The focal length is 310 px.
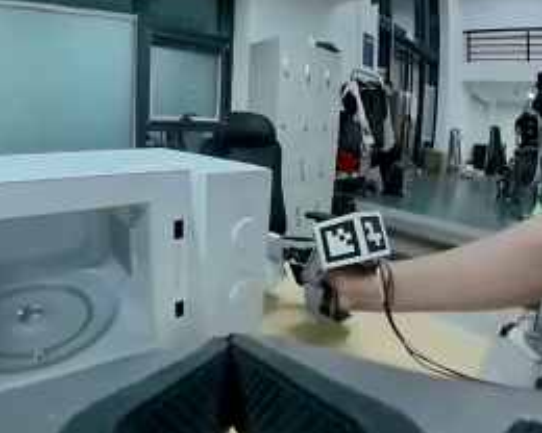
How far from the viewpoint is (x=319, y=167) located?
318.9 cm

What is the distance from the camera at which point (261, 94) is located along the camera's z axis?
2.71 m

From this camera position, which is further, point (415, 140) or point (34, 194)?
point (415, 140)

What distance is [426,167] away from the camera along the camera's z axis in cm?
660.6

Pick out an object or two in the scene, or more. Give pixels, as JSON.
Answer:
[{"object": "round glass turntable", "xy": [36, 323]}]

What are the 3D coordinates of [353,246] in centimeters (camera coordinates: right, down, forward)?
(10.7, 4.0, 40.9)

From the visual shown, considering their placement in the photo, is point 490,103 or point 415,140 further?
point 490,103

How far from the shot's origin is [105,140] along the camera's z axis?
7.858 feet

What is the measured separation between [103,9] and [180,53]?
818mm

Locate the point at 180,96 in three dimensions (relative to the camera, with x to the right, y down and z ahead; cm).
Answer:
(-85.7, -114.7, 275.9)

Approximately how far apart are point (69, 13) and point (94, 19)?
0.714ft

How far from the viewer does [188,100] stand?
283.7 centimetres

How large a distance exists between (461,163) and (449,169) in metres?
0.72

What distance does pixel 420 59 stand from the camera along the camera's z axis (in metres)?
5.64

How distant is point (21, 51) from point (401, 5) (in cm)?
615.7

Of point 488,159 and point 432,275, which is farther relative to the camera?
point 488,159

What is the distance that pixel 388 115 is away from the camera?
148.93 inches

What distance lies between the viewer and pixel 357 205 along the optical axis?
366.0cm
